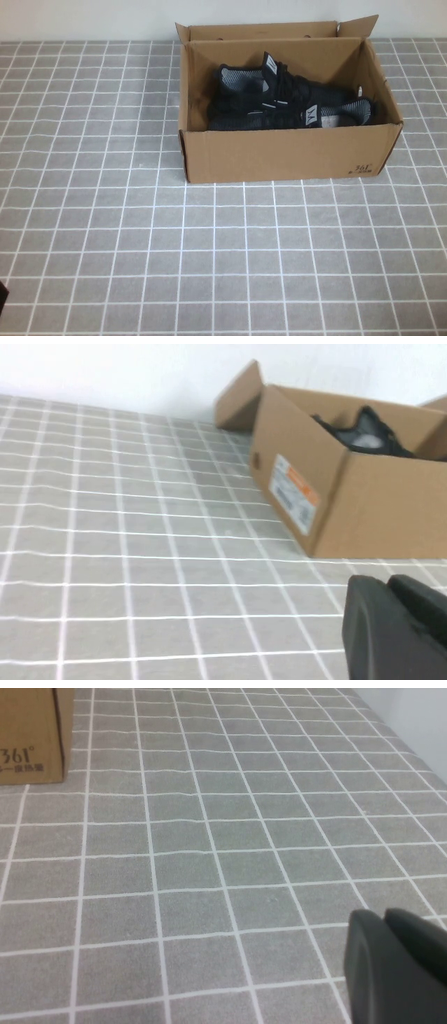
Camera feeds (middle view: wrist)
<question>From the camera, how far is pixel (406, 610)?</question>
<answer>About 9 cm.</answer>
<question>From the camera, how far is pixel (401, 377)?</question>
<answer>About 79 cm.</answer>
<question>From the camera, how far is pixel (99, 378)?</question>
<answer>About 68 cm.</answer>
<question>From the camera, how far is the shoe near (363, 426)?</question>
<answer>About 58 cm.</answer>
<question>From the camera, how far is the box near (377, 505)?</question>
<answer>About 43 cm.</answer>
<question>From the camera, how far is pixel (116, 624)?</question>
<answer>About 32 cm.</answer>
